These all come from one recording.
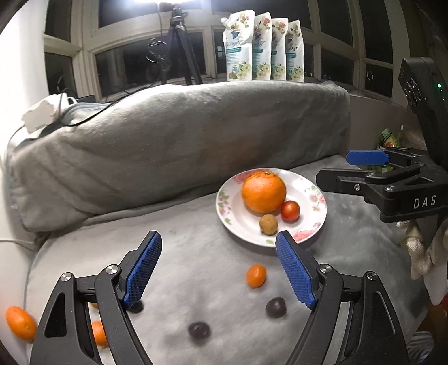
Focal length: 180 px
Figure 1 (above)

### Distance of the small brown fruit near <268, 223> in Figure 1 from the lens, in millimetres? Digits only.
240

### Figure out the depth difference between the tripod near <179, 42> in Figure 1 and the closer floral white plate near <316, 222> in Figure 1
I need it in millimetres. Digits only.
50

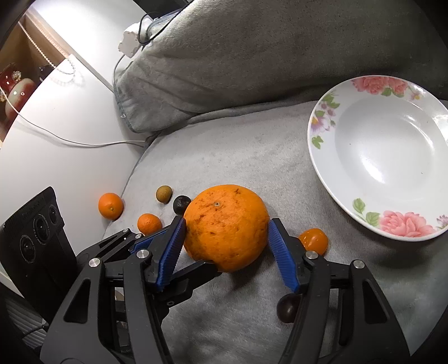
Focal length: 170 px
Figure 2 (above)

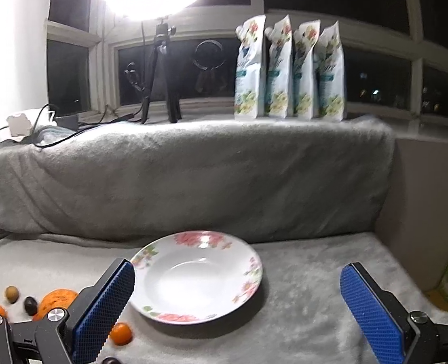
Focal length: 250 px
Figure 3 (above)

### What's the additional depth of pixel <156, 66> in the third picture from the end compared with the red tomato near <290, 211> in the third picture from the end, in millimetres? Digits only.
548

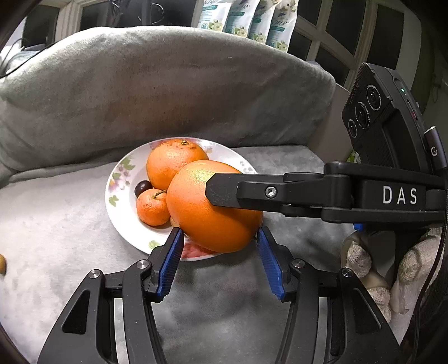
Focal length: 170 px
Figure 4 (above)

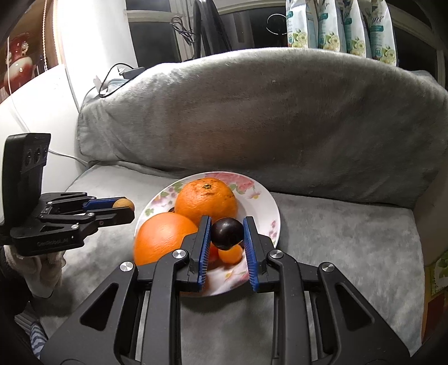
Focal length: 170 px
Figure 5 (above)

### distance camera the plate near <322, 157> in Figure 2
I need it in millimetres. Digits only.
123

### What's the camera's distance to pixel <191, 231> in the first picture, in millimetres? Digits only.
268

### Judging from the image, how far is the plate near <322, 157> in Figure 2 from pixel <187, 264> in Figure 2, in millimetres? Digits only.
171

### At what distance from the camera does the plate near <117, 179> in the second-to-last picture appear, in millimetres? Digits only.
172

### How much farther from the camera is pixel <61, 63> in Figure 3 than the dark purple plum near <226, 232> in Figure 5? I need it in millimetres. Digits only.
652

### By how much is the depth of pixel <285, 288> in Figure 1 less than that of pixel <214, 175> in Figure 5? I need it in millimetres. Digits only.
78

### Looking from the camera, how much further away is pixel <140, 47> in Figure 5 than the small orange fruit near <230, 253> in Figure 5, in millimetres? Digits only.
449

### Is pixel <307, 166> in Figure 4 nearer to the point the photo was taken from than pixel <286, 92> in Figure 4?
Nope.

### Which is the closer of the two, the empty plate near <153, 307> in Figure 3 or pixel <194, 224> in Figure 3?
empty plate near <153, 307> in Figure 3

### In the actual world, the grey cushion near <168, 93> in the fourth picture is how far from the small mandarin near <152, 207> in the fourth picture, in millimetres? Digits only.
144

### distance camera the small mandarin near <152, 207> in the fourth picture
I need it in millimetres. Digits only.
150

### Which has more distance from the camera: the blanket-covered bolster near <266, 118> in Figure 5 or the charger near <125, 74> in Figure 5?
charger

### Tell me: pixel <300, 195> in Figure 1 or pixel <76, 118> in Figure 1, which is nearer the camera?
pixel <76, 118> in Figure 1

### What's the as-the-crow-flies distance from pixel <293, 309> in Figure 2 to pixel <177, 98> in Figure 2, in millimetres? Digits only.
354

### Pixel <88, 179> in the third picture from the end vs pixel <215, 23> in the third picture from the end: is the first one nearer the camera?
Yep.

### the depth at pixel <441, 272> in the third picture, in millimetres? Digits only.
471

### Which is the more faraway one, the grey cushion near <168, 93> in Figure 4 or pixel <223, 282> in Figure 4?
grey cushion near <168, 93> in Figure 4

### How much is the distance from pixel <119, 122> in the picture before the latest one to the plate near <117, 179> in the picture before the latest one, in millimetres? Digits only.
77

